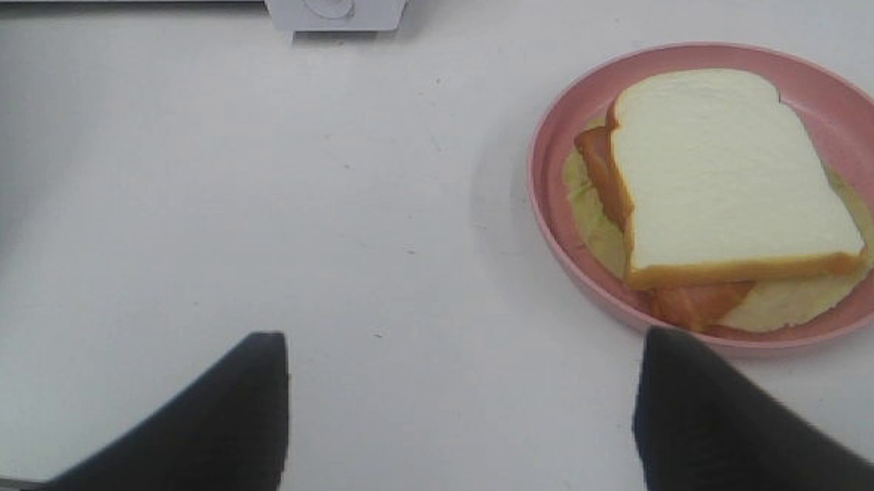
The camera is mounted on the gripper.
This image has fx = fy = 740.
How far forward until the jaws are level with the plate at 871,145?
0.297 metres
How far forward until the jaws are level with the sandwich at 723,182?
0.248 metres
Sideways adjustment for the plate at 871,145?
right 0.236 metres
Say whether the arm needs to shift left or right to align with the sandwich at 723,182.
right
